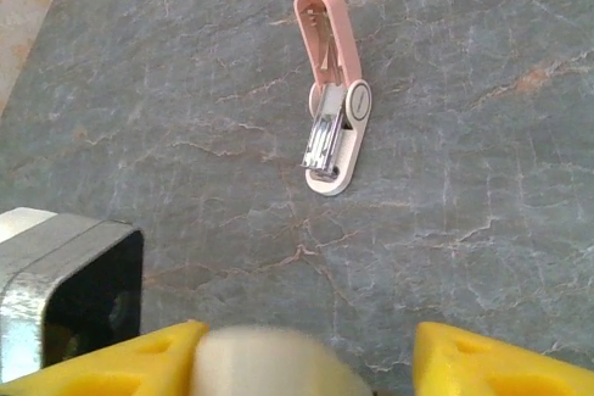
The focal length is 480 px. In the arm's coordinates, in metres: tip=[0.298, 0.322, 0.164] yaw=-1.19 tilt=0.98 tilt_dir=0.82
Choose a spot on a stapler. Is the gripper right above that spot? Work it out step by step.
Stapler: at (331, 110)
Going straight down, the gripper lands at: (313, 345)
Error right in the image ≈ -0.064 m, after correcting for the viewing angle (in raw pixels, the point is right of the landing spot)
Error up in the image ≈ 0.129 m
Image right, in the arm's axes = (cos(yaw), sin(yaw)) = (cos(-1.19), sin(-1.19)) = (0.372, -0.928)
Image up, in the arm's axes = (-sin(yaw), cos(yaw)) = (0.928, 0.372)
Move = error right × image right + error up × image up = -0.064 × (0.372, -0.928) + 0.129 × (0.928, 0.372) = (0.096, 0.107) m
Target = tip + move = (0.298, 0.322) + (0.096, 0.107) = (0.394, 0.429) m
Length of the move = √(0.096² + 0.107²) = 0.144 m
Lined up (within 0.02 m)? 0.144 ≥ 0.02, so no
